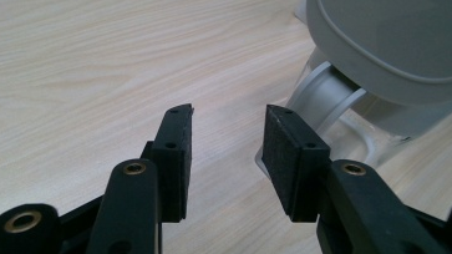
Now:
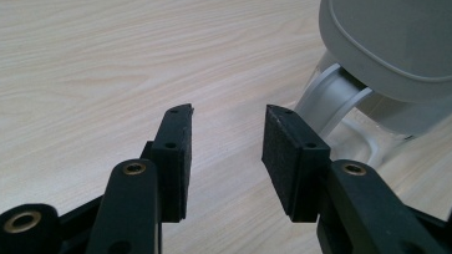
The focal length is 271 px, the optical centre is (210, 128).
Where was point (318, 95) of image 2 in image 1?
[308, 94]
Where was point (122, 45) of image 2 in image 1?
[103, 43]
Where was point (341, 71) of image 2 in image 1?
[332, 70]
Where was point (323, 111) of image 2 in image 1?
[312, 114]
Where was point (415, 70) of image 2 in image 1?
[413, 69]
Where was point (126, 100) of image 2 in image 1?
[106, 103]
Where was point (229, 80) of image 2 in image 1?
[217, 77]
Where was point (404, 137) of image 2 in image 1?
[401, 138]
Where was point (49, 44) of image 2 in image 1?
[23, 44]
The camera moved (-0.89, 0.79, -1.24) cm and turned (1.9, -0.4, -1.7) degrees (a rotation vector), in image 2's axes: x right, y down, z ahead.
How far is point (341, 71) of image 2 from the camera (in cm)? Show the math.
Same point in image 1: (332, 70)
Lens distortion: small
Corrected for the turn = (332, 70) rotated by (-1.9, 0.4, 1.7) degrees = (335, 83)
Shift in y = 83 - 71 = 12 px
Pixels from centre = 83 - 128 = -45 px
Depth = (focal length * move down - pixels from centre * move ahead) / shift = (271 * 0.79 - (-45) * (-1.24)) / 12 = (214.09 - 55.8) / 12 = 158.29 / 12 = 13.2 cm
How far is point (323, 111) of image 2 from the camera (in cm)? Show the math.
Same point in image 1: (312, 114)
Lens distortion: small
Corrected for the turn = (312, 114) rotated by (-1.9, 0.4, 1.7) degrees = (314, 126)
Shift in y = 126 - 111 = 15 px
Pixels from centre = 126 - 128 = -2 px
Depth = (focal length * move down - pixels from centre * move ahead) / shift = (271 * 0.79 - (-2) * (-1.24)) / 15 = (214.09 - 2.48) / 15 = 211.61 / 15 = 14.1 cm
